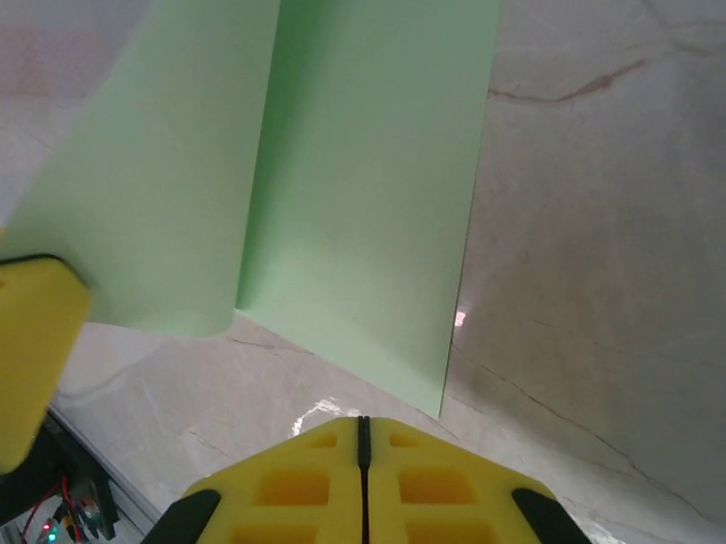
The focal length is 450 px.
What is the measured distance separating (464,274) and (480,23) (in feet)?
0.153

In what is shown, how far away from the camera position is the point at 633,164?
68 millimetres

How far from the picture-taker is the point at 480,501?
0.060 m

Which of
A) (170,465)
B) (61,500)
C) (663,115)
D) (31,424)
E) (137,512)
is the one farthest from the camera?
(61,500)

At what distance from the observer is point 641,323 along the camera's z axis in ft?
0.244

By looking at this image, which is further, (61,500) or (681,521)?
(61,500)

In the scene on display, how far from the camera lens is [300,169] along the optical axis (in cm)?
11.4

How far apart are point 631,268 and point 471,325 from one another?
33 millimetres

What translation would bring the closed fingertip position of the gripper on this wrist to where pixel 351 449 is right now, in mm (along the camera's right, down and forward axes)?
(-3, -5, -18)

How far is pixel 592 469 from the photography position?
87 millimetres

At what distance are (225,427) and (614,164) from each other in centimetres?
17.1

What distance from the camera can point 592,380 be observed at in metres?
0.082

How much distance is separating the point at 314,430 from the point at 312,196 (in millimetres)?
58

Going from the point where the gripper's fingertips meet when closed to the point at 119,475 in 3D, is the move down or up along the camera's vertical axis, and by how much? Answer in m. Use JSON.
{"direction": "down", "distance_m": 0.110}

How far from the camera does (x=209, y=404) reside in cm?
18.9

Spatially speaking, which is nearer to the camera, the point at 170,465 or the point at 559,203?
the point at 559,203

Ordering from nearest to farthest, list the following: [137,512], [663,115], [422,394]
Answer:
[663,115] → [422,394] → [137,512]

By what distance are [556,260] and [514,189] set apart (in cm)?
1.5

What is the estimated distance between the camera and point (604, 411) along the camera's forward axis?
0.083 m

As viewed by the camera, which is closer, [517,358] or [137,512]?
[517,358]

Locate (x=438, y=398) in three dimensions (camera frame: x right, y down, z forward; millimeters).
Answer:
(19, 30, 107)

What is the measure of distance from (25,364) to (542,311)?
0.099 metres

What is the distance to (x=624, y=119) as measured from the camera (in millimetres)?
67

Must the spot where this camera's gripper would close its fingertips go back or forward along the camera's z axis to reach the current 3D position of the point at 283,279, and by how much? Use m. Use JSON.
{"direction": "forward", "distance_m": 0.039}

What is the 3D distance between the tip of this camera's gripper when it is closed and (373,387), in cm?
2.8

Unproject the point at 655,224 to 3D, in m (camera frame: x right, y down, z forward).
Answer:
(0.046, -0.008, 0.069)

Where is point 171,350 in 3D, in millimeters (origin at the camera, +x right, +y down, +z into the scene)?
(-82, 34, 197)
